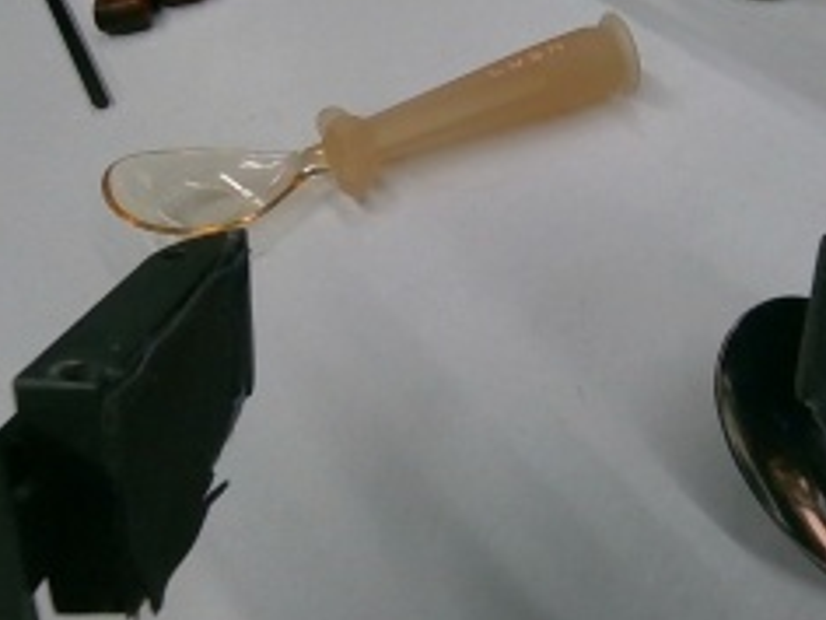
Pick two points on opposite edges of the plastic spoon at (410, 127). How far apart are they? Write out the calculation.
Real span ≈ 13.3 cm
Endpoints: (120, 213), (638, 61)
Span in pixels = √((638 - 120)² + (213 - 61)²) = 540 px
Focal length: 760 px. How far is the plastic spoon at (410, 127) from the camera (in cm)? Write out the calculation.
Depth = focal length · real span / span in pixels = 760 · 13.3 / 540 = 18.7 cm
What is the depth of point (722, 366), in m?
0.126
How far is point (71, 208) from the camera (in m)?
0.190
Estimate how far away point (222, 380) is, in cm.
8.4
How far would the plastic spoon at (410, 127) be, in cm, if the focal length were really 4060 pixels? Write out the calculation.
Depth = focal length · real span / span in pixels = 4060 · 13.3 / 540 = 100.0 cm
